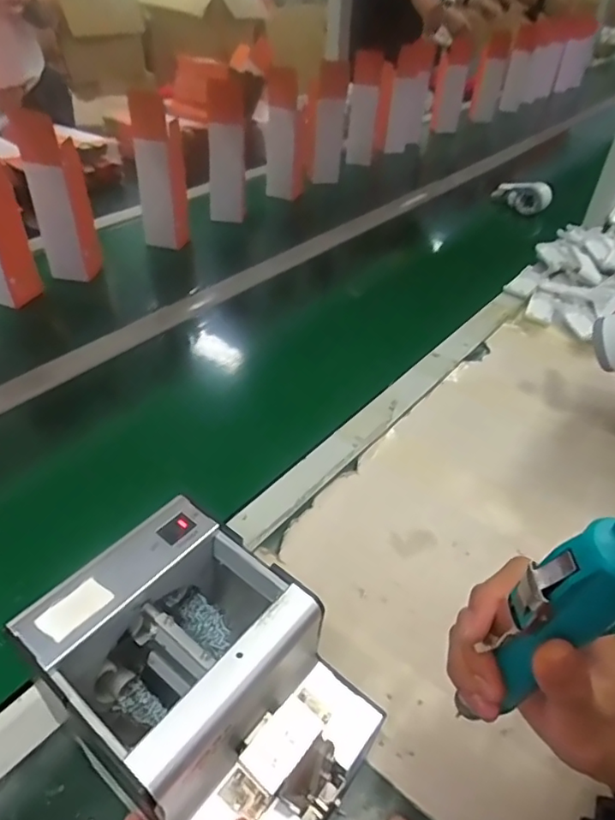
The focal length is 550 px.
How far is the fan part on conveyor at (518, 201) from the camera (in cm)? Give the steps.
Edge pixels: (490, 197), (552, 194)
Physical size ≈ 14.0 cm
Size in the image = √((552 − 490)² + (197 − 194)²) = 62 px
Distance = focal length × physical size / size in the image = 550 × 14.0 / 62 = 124.2 cm
